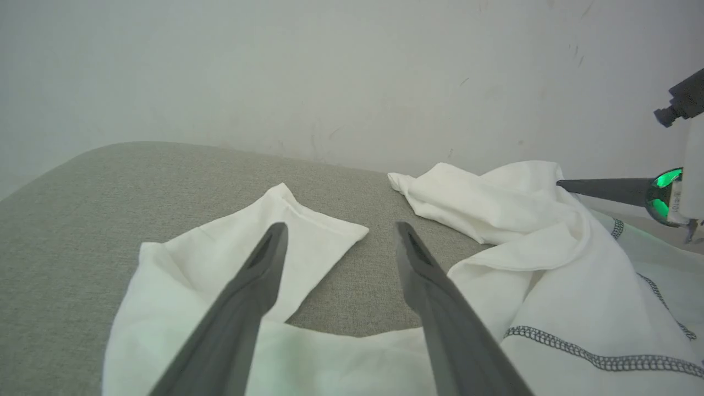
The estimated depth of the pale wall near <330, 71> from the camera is 44.7 centimetres.
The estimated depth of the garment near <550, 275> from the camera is 17.9 centimetres.
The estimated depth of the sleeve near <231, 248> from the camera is 20.4 centimetres.
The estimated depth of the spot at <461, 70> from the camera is 44.8 centimetres.
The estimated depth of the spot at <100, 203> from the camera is 23.7 centimetres.
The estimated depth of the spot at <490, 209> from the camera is 25.1 centimetres.
